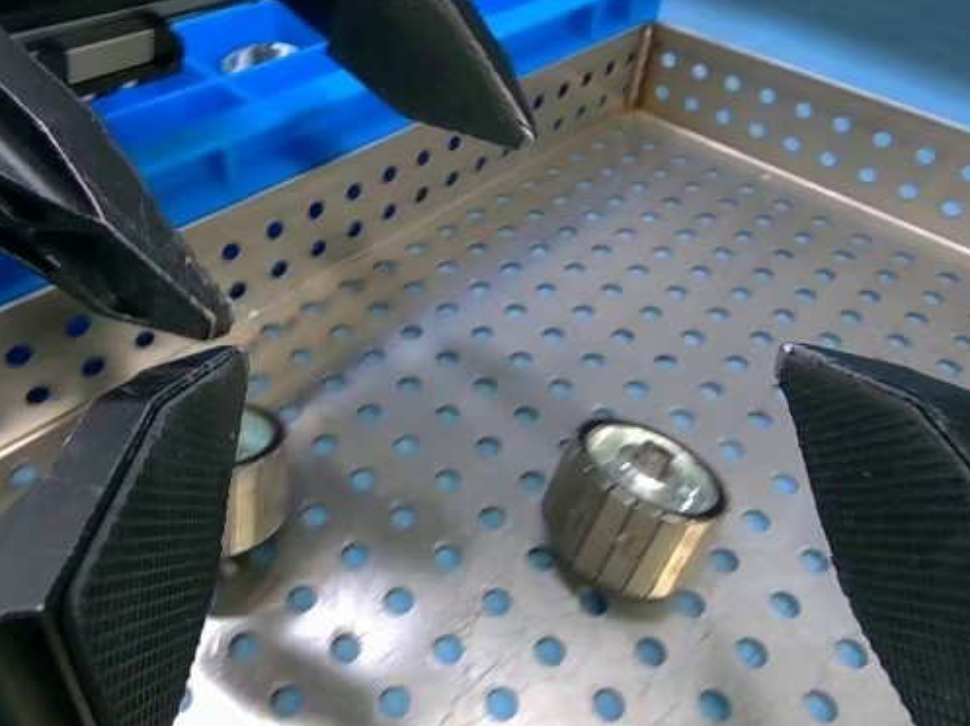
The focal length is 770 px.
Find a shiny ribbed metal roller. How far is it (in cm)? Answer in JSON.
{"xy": [633, 500], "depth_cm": 15.5}
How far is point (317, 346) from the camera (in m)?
0.225
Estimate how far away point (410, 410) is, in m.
0.207
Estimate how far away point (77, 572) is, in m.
0.057
